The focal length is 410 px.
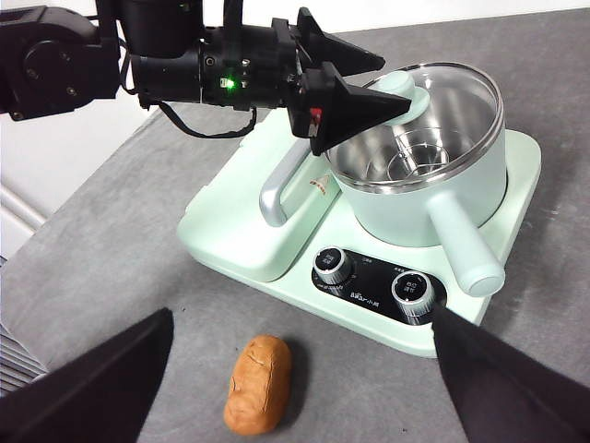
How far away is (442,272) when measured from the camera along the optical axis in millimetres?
364

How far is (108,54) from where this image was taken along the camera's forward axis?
0.28 meters

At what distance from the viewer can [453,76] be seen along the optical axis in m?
0.38

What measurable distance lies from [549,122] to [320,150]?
1.055ft

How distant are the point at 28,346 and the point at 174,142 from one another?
431mm

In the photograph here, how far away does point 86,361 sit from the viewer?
0.294ft

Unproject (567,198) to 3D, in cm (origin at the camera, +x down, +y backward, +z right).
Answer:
(-2.1, -42.1, 26.7)

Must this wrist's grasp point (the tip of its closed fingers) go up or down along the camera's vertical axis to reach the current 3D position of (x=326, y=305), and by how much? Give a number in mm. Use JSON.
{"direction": "down", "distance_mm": 50}

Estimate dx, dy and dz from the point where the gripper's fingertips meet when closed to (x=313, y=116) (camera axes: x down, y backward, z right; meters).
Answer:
(-0.106, -0.183, 0.007)

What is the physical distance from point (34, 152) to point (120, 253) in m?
0.91

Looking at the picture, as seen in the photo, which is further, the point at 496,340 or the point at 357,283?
the point at 357,283

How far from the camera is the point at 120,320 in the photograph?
57.1 centimetres

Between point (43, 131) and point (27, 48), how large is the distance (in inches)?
50.08

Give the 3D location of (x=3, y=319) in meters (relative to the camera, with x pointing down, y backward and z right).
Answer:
(0.163, -0.682, -0.490)

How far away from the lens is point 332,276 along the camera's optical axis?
391mm

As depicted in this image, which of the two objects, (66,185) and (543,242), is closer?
(543,242)

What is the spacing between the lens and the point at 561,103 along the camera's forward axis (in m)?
0.50

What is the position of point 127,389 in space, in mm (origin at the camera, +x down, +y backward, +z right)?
(39, -96, -40)

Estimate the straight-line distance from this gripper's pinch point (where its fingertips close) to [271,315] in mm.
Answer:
365

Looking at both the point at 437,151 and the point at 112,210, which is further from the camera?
the point at 112,210

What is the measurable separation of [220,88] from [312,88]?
0.219ft

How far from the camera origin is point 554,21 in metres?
0.60

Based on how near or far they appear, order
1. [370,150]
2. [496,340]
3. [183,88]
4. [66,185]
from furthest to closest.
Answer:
[66,185]
[370,150]
[183,88]
[496,340]

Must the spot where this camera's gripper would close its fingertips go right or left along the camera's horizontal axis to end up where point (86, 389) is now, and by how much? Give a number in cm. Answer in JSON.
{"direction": "left", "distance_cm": 4.3}

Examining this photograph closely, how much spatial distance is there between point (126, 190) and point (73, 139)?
797 millimetres

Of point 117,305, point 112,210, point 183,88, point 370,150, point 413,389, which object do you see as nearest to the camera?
point 183,88

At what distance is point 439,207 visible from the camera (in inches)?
13.02
